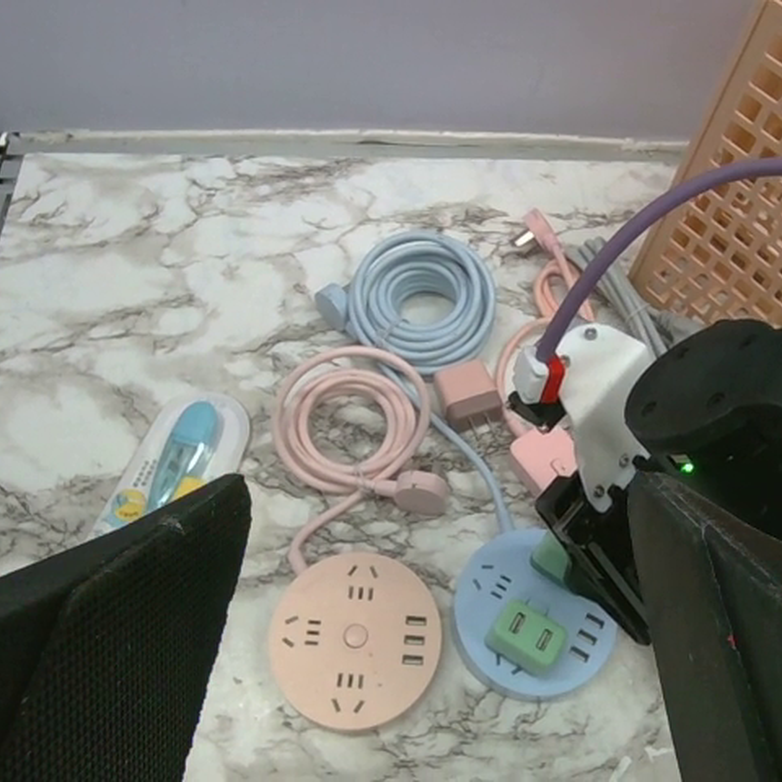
Keeping the gripper fixed, to line up with it the green plug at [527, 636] would have to be pushed in this view to the left.
The blue round socket hub at [499, 579] reaches the green plug at [527, 636] after moving, by the camera's directions, 0.014 m to the right, 0.019 m down and 0.056 m back.
